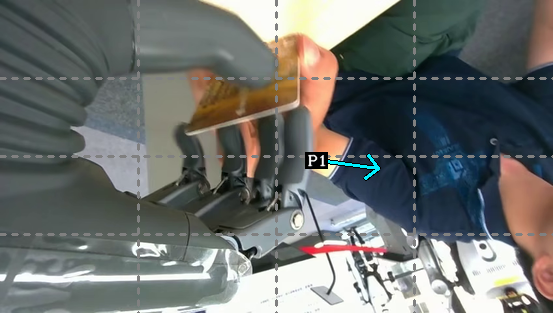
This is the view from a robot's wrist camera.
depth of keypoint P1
42.4cm
